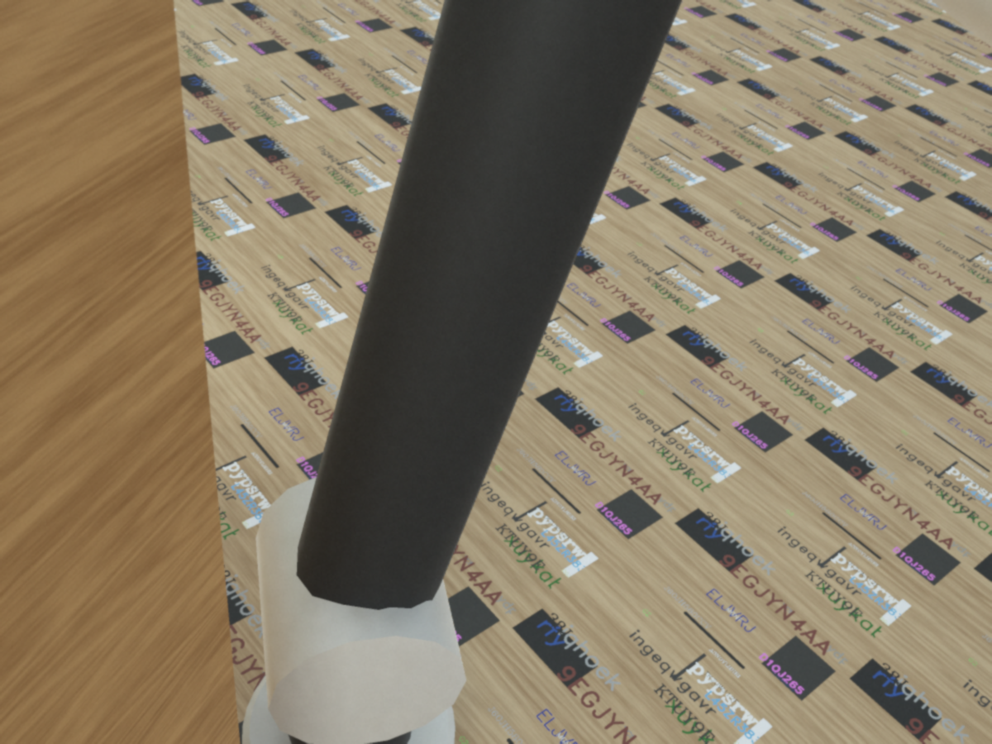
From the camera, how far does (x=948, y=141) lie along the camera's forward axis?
129.1 cm

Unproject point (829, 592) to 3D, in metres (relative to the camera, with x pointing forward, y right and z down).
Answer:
(0.726, 0.236, 0.156)

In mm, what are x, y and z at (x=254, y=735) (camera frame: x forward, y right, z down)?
(559, -132, 198)

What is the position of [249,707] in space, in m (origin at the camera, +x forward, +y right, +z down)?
(0.573, -0.138, 0.187)

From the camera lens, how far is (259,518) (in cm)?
71.5

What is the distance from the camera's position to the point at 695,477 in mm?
795

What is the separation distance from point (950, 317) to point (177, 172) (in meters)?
0.944

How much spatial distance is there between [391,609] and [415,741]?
0.511ft

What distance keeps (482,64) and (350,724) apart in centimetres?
31.7

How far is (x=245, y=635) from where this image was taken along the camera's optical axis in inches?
25.36

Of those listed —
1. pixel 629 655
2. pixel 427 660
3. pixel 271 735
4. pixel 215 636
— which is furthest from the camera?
pixel 629 655

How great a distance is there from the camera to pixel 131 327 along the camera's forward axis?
0.207m

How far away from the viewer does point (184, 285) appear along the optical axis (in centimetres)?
21.9

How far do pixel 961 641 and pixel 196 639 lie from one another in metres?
0.592

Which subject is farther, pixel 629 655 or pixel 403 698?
pixel 629 655

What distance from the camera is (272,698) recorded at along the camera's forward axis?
1.474 feet

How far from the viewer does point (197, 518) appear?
0.866ft

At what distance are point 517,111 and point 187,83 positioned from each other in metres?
0.970

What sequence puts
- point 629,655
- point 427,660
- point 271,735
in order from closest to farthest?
1. point 427,660
2. point 271,735
3. point 629,655

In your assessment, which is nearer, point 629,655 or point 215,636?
point 215,636

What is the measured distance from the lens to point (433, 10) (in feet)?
4.616

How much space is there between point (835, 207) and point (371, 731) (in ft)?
2.806
